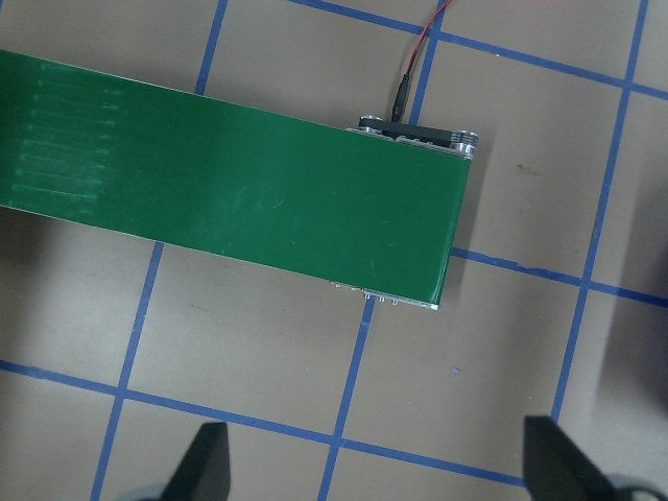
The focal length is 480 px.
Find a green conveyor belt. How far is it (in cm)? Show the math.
Location: (102, 150)
Edges: (203, 250), (236, 105)
Size in the image = √((236 - 203)² + (250 - 105)²) = 149 px
Real size ≈ 14.4 cm
Depth = focal length × real size / size in the image = 480 × 14.4 / 149 = 46.4 cm
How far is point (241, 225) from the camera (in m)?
0.47
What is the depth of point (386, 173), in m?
0.47
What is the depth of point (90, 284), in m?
0.53
